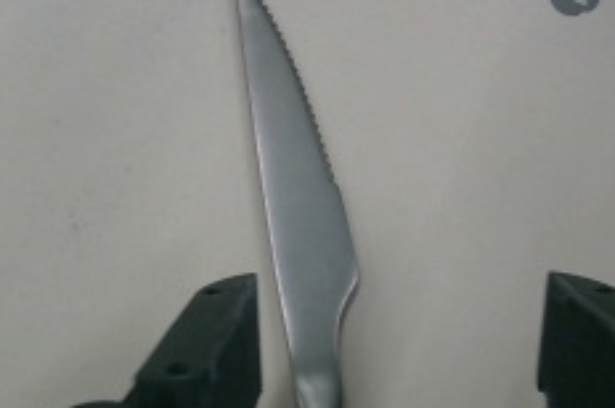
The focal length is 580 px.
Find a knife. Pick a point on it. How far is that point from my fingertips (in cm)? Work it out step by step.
Where the fingertips would meet: pixel (404, 314), depth ≈ 11.4 cm
Knife: pixel (311, 234), depth ≈ 15.2 cm
Ahead = object depth − fingertip depth = 15.2 − 11.4 = 3.8 cm
Right of the fingertips ≈ -2.1 cm
Down from the fingertips ≈ -1.8 cm
Total distance = √(ahead² + right² + down²) = √(3.8² + (-2.1)² + (-1.8)²) = 4.7 cm
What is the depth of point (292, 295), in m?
0.148
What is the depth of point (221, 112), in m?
0.157
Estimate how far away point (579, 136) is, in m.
0.175
